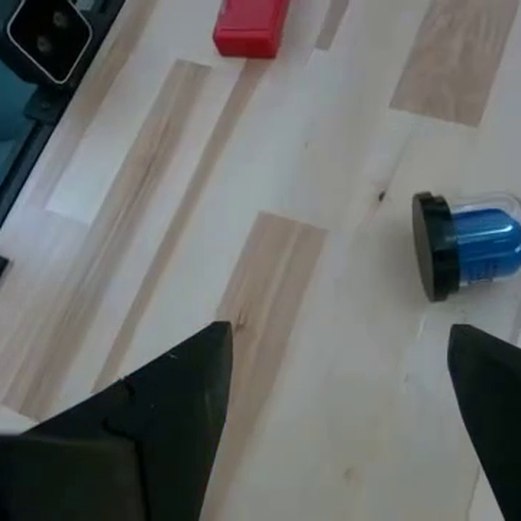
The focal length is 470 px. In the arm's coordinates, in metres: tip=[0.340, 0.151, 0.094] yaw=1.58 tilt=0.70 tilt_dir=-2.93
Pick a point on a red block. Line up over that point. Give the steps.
Red block: pixel (249, 20)
Spot straight below the gripper: (360, 377)
Gap right in the image ≈ -0.053 m
Gap up in the image ≈ 0.187 m
Image right, in the arm's axes = (cos(yaw), sin(yaw)) = (cos(1.58), sin(1.58)) = (-0.009, 1.000)
Image up, in the arm's axes = (-sin(yaw), cos(yaw)) = (-1.000, -0.009)
Move = gap right · image right + gap up · image up = -0.053 · (-0.009, 1.000) + 0.187 · (-1.000, -0.009) = (-0.187, -0.055) m
Target = tip + move = (0.340, 0.151) + (-0.187, -0.055) = (0.153, 0.096) m
Length of the move = √((-0.187)² + (-0.055)²) = 0.195 m
Lined up before moving (within 0.02 m)? 0.195 ≥ 0.02, so no
